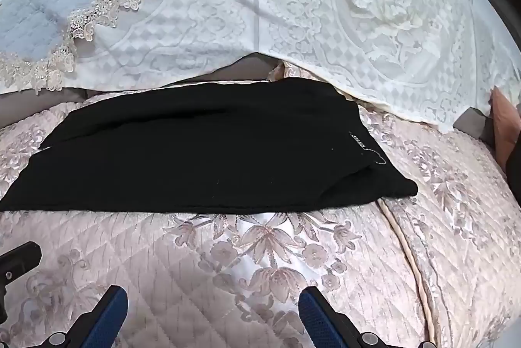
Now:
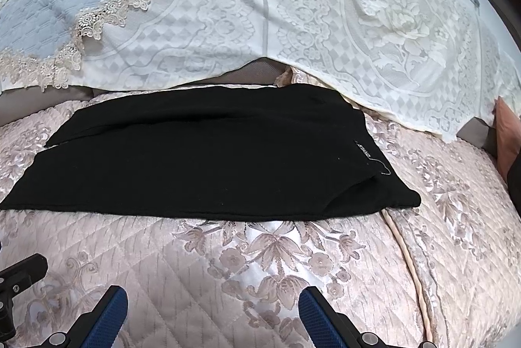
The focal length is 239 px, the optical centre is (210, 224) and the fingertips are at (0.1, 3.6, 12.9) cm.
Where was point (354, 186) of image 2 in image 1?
[348, 176]
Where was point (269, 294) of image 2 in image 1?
[262, 286]
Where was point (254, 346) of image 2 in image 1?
[247, 341]
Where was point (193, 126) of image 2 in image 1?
[185, 123]
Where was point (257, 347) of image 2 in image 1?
[250, 341]
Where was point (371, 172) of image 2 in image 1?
[366, 162]
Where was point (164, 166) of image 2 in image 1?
[155, 162]
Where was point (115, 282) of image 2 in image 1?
[108, 280]
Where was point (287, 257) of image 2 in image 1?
[280, 249]
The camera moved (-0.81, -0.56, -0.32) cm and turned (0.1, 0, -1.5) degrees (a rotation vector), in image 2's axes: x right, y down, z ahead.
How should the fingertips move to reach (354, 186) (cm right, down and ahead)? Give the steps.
In image 1: (348, 176)
Lens distortion: too large to triangulate
Estimated depth ~ 23.1 cm
Right of the camera ~ 16.1 cm
Down from the camera ~ -4.3 cm
From the fingertips = (right, down, depth) - fingertips = (16.1, -4.3, 23.1) - (0.1, 3.6, 12.9) = (16.0, -7.9, 10.2) cm
Between the fingers? no
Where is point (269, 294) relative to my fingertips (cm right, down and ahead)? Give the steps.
In image 1: (262, 286)
Lens distortion: small
With the camera's turn undone = (262, 286) rotated by (-0.1, 0, 1.5) degrees = (260, 288)
Disparity in x = 260 - 269 = -9 px, too small to triangulate
Estimated depth ~ 17.9 cm
Right of the camera ~ 4.7 cm
Down from the camera ~ 5.5 cm
From the fingertips = (right, down, depth) - fingertips = (4.7, 5.5, 17.9) - (0.1, 3.6, 12.9) = (4.6, 1.9, 5.0) cm
Between the fingers? no
